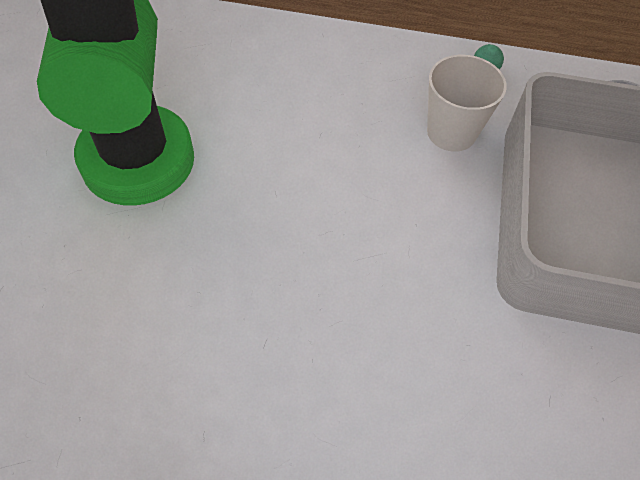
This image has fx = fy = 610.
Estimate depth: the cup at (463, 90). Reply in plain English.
Depth: 752 millimeters.
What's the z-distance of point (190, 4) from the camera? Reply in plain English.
Its depth is about 886 millimeters.
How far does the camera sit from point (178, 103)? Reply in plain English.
782 millimeters, roughly.
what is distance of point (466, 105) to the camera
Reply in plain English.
Depth: 765 millimeters.
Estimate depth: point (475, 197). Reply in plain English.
That's 717 millimeters.
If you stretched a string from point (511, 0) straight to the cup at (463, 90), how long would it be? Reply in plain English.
Best guess: 1496 millimeters.
